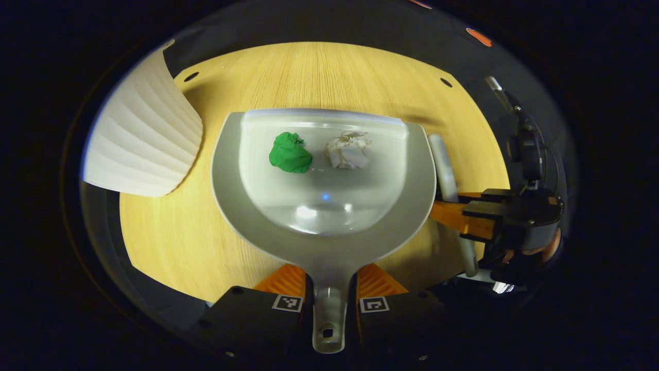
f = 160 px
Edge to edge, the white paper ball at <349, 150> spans forty-five millimetres.
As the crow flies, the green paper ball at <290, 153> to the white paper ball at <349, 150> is sixty-one millimetres.
